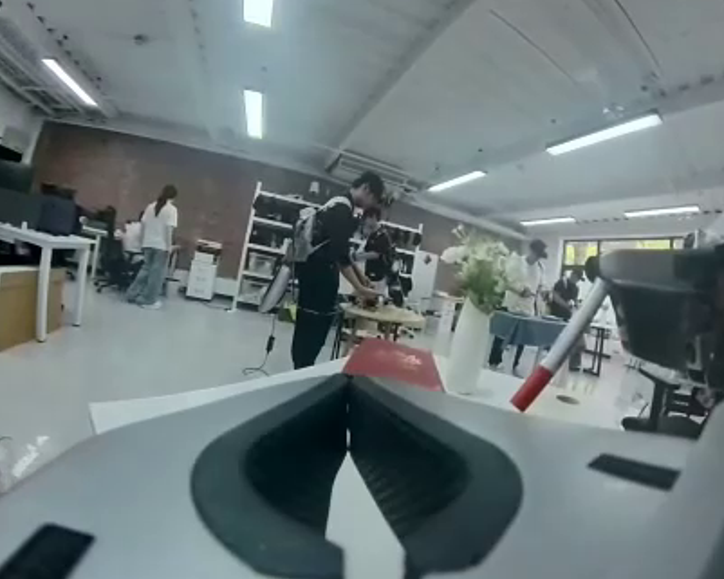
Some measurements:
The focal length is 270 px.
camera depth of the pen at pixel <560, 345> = 19.4 cm
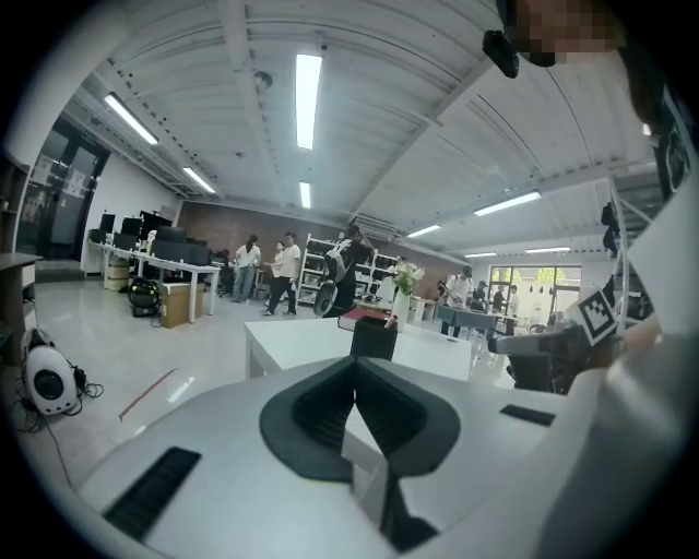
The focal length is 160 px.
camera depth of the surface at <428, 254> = 492.3 cm
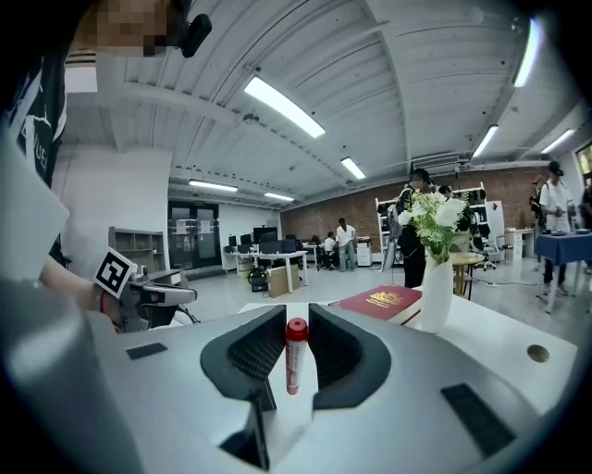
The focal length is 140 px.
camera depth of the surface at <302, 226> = 560.2 cm
